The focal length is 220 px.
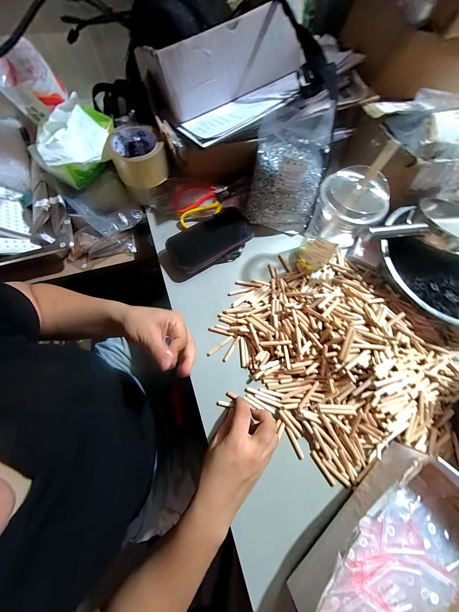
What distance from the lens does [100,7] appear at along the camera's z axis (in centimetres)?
33.5

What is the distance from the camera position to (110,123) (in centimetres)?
39.2

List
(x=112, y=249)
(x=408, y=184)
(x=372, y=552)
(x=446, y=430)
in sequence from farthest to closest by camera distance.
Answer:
1. (x=112, y=249)
2. (x=408, y=184)
3. (x=446, y=430)
4. (x=372, y=552)

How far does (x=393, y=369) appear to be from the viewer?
332 mm

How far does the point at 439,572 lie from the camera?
0.902 ft

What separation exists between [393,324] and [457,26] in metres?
0.448

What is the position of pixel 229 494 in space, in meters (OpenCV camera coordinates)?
(0.001, 0.222, 0.261)

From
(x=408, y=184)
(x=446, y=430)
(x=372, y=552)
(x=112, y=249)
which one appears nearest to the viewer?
(x=372, y=552)

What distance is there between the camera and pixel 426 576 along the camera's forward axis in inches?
10.74

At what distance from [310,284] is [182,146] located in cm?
33.7

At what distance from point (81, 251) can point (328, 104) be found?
542 mm

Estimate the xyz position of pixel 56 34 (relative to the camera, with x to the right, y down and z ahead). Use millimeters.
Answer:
(-303, -475, 387)

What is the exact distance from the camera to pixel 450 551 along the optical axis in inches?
11.16

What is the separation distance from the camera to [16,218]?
428mm

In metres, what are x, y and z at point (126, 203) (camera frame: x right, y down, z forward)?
(-0.223, -0.223, 0.480)

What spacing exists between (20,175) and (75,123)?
18.4 centimetres

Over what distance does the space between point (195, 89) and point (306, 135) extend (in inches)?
7.97

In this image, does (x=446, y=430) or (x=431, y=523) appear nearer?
(x=431, y=523)

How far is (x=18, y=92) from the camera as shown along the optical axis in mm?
351

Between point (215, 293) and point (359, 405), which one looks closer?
point (359, 405)

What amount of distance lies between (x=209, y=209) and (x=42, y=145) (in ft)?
0.913

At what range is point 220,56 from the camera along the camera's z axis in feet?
1.135

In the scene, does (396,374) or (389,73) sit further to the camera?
(389,73)
